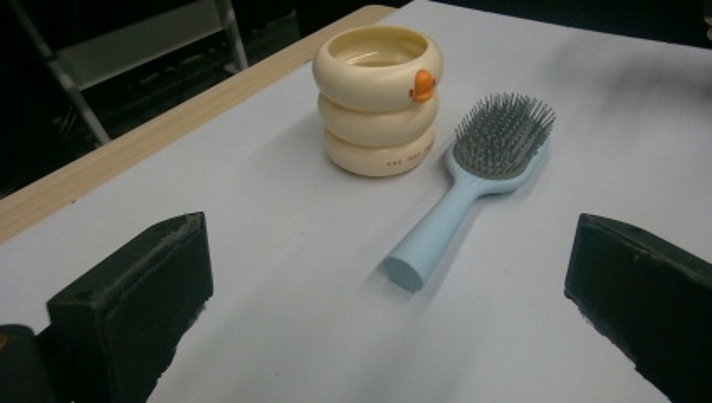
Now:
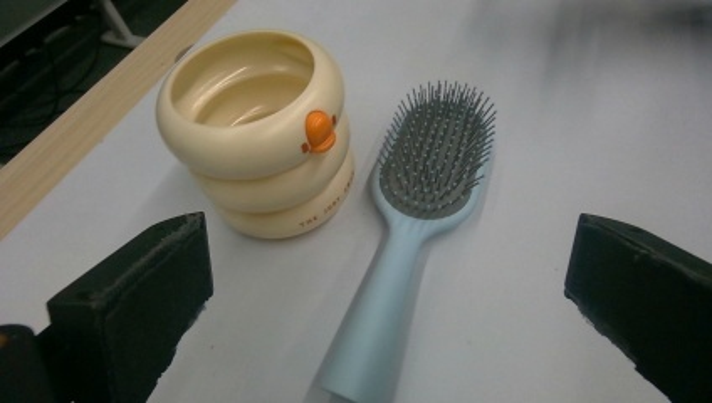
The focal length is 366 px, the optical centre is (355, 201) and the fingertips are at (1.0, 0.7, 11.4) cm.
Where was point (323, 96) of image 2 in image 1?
[431, 64]
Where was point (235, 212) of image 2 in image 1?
[341, 141]
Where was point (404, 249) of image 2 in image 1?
[464, 193]
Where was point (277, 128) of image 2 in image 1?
[393, 77]
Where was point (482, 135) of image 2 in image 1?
[540, 131]
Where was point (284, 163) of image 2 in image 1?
[392, 103]
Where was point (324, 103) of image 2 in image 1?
[431, 68]
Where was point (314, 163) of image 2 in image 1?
[412, 113]
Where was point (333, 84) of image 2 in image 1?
[438, 60]
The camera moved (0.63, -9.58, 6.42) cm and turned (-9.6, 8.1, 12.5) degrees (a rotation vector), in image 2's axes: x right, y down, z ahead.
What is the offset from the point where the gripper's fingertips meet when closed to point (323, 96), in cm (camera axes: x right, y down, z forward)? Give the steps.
Match in image 1: (431, 64)
Lens distortion: small
Corrected for the turn = (431, 64) rotated by (9.6, -8.1, -12.5) degrees = (342, -17)
Shift in y = -17 - 96 = -113 px
Pixels from centre = -17 - 201 = -218 px
Depth = (focal length * move down - pixels from centre * move ahead) / shift = (366 * (-9.58) - (-218) * 6.42) / (-113) = (-3506.28 - (-1399.56)) / (-113) = -2106.72 / (-113) = 18.6 cm
Right of the camera = (x - centre x) * depth / focal length = (323 - 355) * 18.6 / 366 = -1.6 cm
Down from the camera = (y - centre y) * depth / focal length = (96 - 201) * 18.6 / 366 = -5.3 cm
From the fingertips = (right, down, depth) - fingertips = (-1.6, -5.3, 18.6) - (1.0, 0.7, 11.4) = (-2.6, -6.0, 7.2) cm
Between the fingers? no
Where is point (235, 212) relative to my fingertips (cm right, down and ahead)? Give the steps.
Match in image 1: (341, 141)
Lens distortion: small
Corrected for the turn = (341, 141) rotated by (9.6, -8.1, -12.5) degrees = (267, 85)
Shift in y = 85 - 212 = -127 px
Pixels from centre = 85 - 201 = -116 px
Depth = (focal length * move down - pixels from centre * move ahead) / shift = (366 * (-9.58) - (-116) * 6.42) / (-127) = (-3506.28 - (-744.72)) / (-127) = -2761.56 / (-127) = 21.7 cm
Right of the camera = (x - centre x) * depth / focal length = (235 - 355) * 21.7 / 366 = -7.1 cm
Down from the camera = (y - centre y) * depth / focal length = (212 - 201) * 21.7 / 366 = 0.7 cm
From the fingertips = (right, down, depth) - fingertips = (-7.1, 0.7, 21.7) - (1.0, 0.7, 11.4) = (-8.1, 0.0, 10.3) cm
Between the fingers? no
